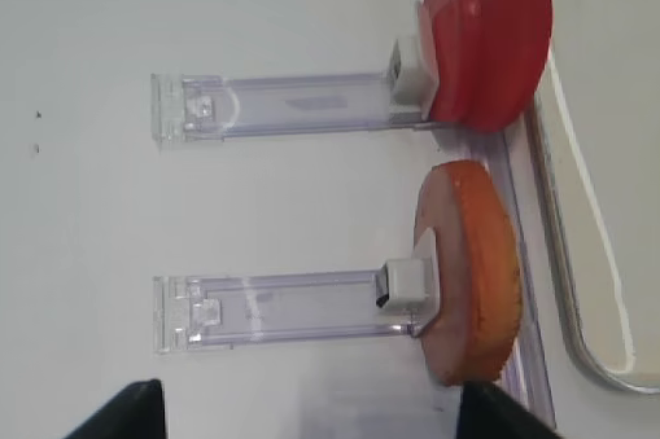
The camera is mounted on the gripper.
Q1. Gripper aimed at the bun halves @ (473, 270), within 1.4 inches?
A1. nope

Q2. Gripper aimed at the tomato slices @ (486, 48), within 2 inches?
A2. nope

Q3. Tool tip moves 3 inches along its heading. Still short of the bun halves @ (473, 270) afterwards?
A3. yep

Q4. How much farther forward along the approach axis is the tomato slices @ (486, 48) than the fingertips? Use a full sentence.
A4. The gripper's remaining advance to be level with the tomato slices @ (486, 48) is 19.3 centimetres.

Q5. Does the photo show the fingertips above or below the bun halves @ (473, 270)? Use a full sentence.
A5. In the photo, the fingertips are below the bun halves @ (473, 270).

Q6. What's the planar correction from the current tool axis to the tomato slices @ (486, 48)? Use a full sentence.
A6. In gripper coordinates, pointing the fingers straight at the tomato slices @ (486, 48) calls for a shift of 8.0 centimetres right and 5.4 centimetres up.

